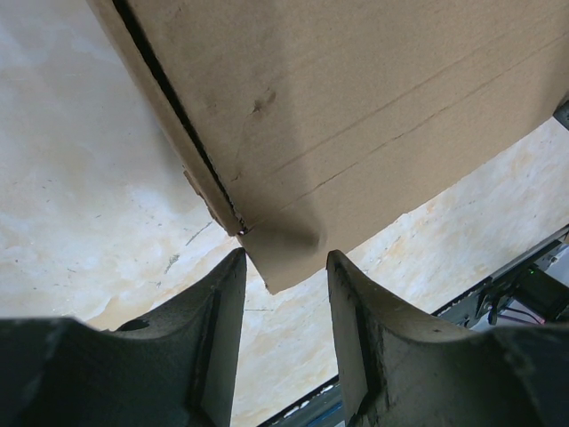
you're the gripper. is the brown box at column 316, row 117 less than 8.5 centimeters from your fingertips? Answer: Yep.
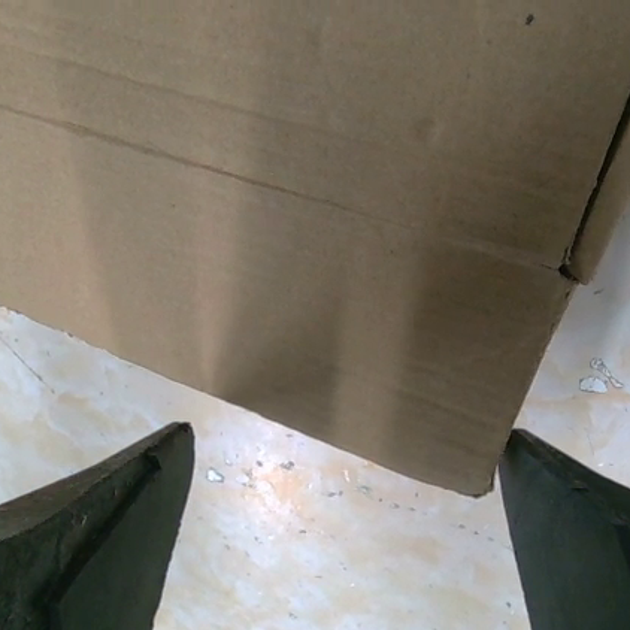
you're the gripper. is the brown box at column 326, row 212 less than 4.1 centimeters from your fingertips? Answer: Nope.
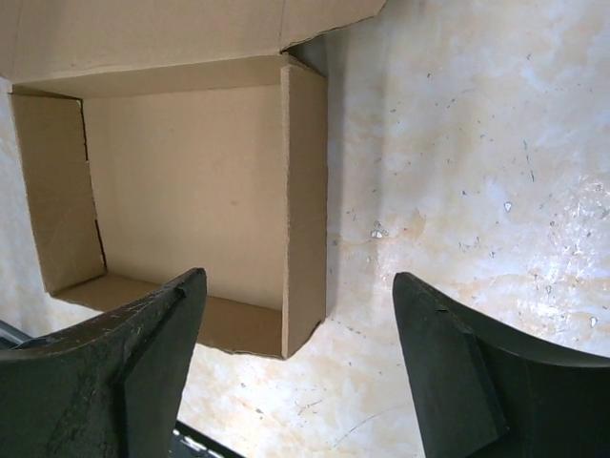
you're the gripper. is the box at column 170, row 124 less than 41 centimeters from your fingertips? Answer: Yep.
